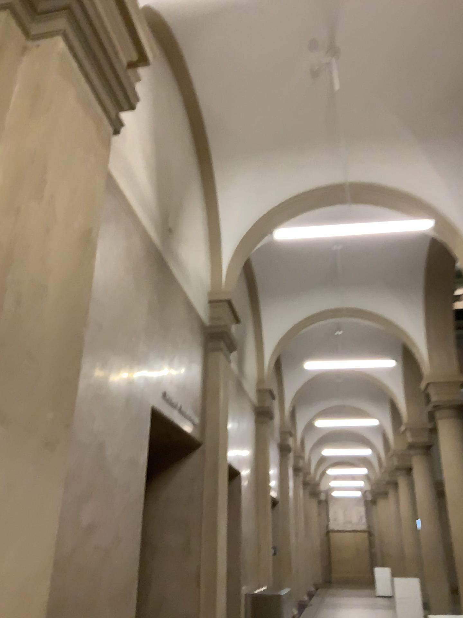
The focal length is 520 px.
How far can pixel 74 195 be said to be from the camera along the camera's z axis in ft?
8.41

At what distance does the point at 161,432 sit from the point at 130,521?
0.95 m

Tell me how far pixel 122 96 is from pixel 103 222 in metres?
0.96

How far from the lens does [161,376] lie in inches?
183

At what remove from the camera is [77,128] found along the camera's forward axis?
265 centimetres

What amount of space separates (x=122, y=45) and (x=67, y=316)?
187 cm

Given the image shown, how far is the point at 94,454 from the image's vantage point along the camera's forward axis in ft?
11.0

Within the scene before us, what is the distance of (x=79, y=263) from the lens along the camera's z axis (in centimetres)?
254

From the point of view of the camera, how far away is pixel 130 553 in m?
3.88

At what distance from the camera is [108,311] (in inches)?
146

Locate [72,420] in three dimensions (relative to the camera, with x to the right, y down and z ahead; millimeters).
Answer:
(-876, 616, 2838)

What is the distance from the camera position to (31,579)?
1982mm

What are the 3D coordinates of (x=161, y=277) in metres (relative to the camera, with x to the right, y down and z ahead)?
(-0.68, -0.28, 4.95)

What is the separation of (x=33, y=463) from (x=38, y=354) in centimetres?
43

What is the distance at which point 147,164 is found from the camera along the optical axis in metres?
4.67

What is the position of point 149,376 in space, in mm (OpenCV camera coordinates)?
(-704, 587, 4406)
